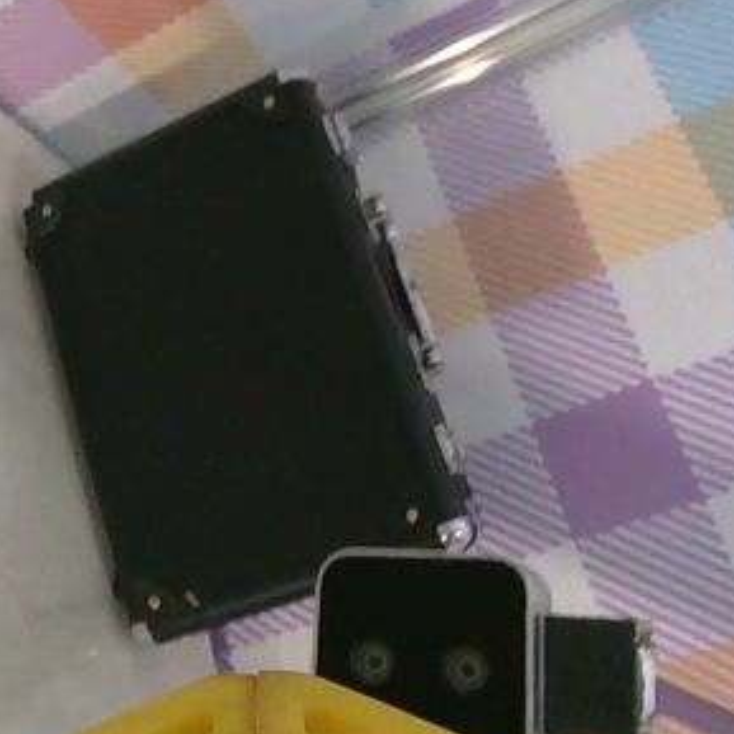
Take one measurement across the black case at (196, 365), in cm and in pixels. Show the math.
Actual size ≈ 21.3 cm
Endpoints: (72, 404), (412, 298)
Size in the image = √((412 − 72)² + (404 − 298)²) = 356 px
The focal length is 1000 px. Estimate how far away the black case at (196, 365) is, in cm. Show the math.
Depth = focal length × actual size / size in the image = 1000 × 21.3 / 356 = 59.8 cm
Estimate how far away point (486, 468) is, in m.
0.711
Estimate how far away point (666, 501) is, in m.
0.656
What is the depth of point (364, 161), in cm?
82.1
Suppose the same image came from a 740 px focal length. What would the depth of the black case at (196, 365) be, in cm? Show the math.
Depth = focal length × actual size / size in the image = 740 × 21.3 / 356 = 44.3 cm
